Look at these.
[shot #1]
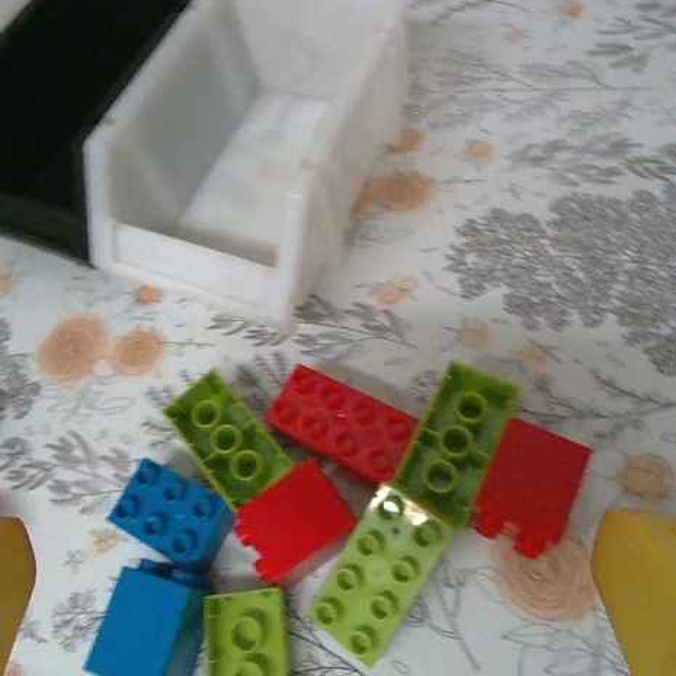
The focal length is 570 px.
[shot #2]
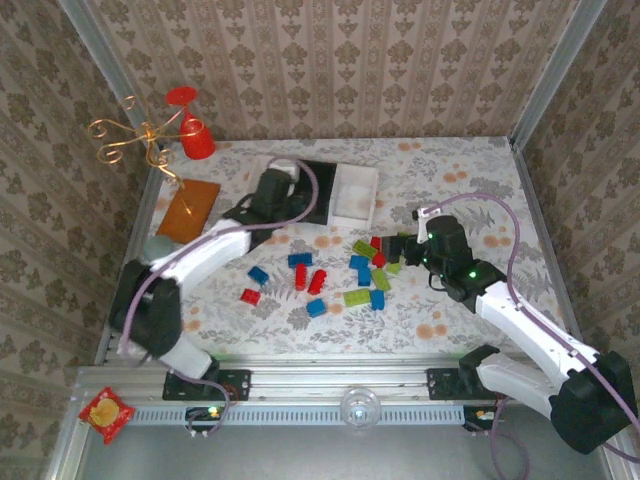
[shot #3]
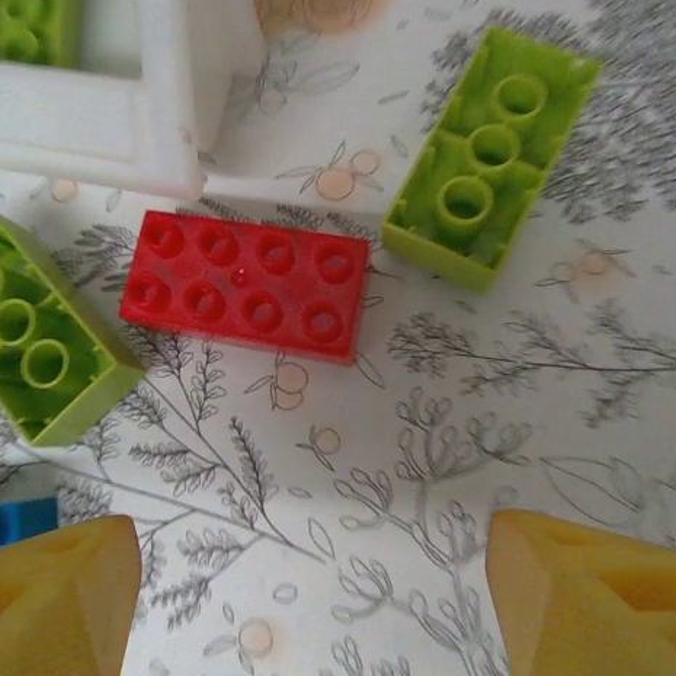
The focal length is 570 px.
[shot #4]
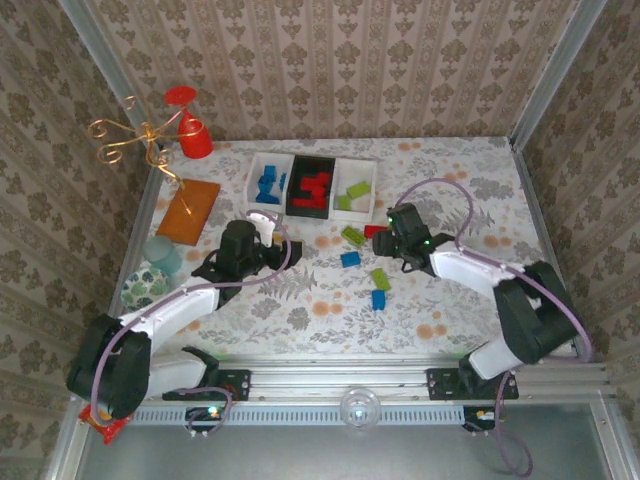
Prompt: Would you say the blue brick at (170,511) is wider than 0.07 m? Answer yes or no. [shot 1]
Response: no

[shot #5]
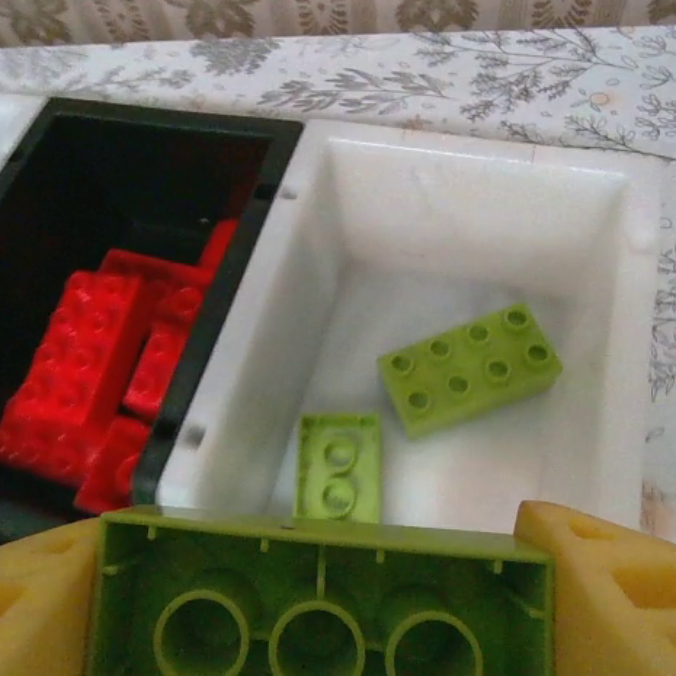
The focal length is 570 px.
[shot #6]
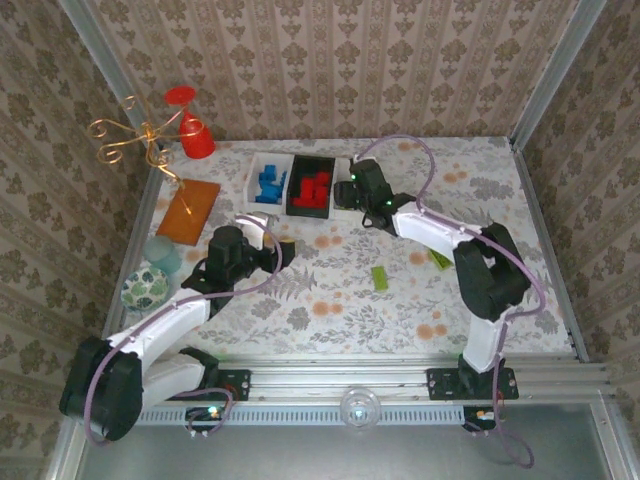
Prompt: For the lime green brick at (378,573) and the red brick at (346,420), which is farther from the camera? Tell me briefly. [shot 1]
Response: The red brick is deeper.

